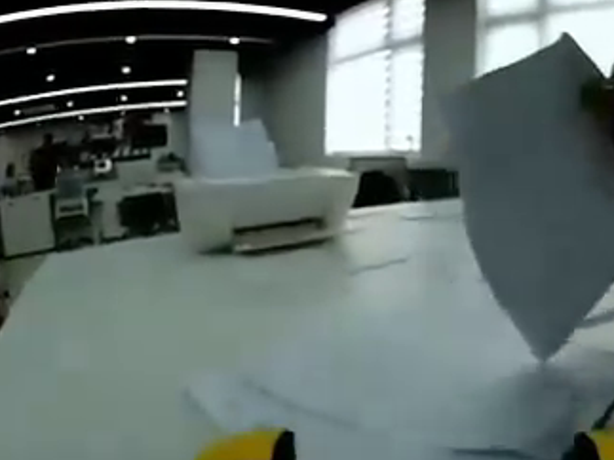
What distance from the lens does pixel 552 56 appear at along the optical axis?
0.814 ft

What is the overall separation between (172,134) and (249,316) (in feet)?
21.507

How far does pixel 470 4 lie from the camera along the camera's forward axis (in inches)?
110.73

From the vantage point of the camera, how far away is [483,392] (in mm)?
296

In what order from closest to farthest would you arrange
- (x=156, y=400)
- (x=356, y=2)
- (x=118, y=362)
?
(x=156, y=400) → (x=118, y=362) → (x=356, y=2)

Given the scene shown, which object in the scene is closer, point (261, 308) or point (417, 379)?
point (417, 379)

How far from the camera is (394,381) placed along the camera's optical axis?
33.9cm

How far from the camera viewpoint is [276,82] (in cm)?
620.9

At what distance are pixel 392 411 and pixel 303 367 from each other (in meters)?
0.111

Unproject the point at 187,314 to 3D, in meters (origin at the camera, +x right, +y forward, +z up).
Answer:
(-0.172, 0.535, -0.112)

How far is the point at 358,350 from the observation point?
0.404 m

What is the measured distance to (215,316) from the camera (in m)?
0.523

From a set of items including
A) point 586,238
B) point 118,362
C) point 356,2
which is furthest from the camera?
point 356,2

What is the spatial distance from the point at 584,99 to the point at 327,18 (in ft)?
16.188

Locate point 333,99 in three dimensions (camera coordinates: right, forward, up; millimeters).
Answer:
(273, 4850, 1621)

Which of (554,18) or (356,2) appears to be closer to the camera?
(554,18)

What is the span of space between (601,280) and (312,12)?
4.811 meters

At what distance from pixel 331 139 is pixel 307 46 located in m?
1.577

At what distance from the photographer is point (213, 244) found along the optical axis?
891mm

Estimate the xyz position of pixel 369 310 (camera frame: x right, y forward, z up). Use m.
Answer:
(0.080, 0.510, -0.105)

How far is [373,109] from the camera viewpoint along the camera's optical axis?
13.633 ft

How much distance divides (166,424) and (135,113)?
6960 mm

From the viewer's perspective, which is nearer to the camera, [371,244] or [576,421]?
[576,421]
